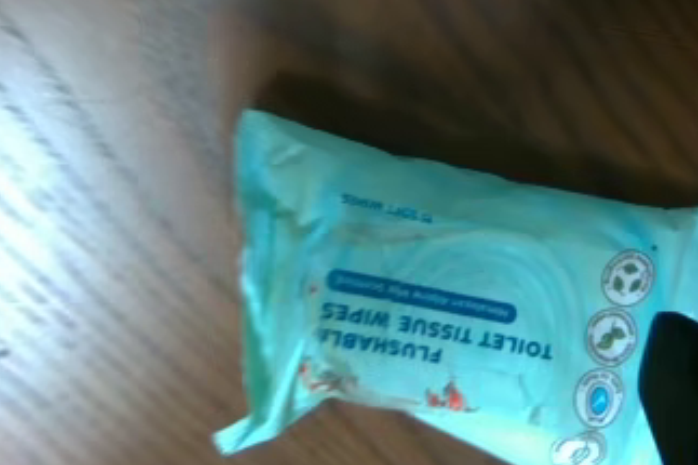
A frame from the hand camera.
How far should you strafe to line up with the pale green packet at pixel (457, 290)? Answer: Something like 4.4cm right.
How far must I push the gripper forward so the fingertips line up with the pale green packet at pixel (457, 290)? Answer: 6.4cm.
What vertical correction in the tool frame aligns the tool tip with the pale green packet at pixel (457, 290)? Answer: You'd move 3.1cm down.
